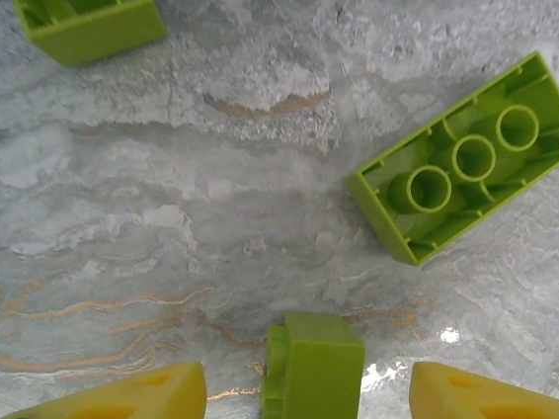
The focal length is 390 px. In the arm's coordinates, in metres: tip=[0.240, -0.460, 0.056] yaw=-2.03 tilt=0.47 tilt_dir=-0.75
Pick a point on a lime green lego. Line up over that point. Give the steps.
Lime green lego: pixel (309, 390)
Spot straight below the gripper: (305, 377)
Offset right in the image: about 0.000 m
Offset up in the image: about -0.003 m
Image right, in the arm's axes = (cos(yaw), sin(yaw)) = (cos(-2.03), sin(-2.03)) = (-0.443, -0.896)
Image up, in the arm's axes = (-sin(yaw), cos(yaw)) = (0.896, -0.443)
Move = offset right * image right + offset up * image up = 0.000 * (-0.443, -0.896) + (-0.003) * (0.896, -0.443) = (-0.003, 0.001) m
Target = tip + move = (0.240, -0.460) + (-0.003, 0.001) = (0.237, -0.459) m
Length of the move = sqrt((-0.003)^2 + 0.001^2) = 0.003 m
Lined up before the move (within 0.02 m)? 0.003 < 0.02, so yes
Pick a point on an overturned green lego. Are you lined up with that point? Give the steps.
Overturned green lego: pixel (470, 159)
Spot straight below the gripper: (305, 377)
Offset right in the image: about 0.053 m
Offset up in the image: about 0.058 m
Image right, in the arm's axes = (cos(yaw), sin(yaw)) = (cos(-2.03), sin(-2.03)) = (-0.443, -0.896)
Image up, in the arm's axes = (-sin(yaw), cos(yaw)) = (0.896, -0.443)
Move = offset right * image right + offset up * image up = 0.053 * (-0.443, -0.896) + 0.058 * (0.896, -0.443) = (0.028, -0.073) m
Target = tip + move = (0.240, -0.460) + (0.028, -0.073) = (0.268, -0.533) m
Length of the move = sqrt(0.028^2 + (-0.073)^2) = 0.078 m
Lined up (within 0.02 m)? 0.078 >= 0.02, so no
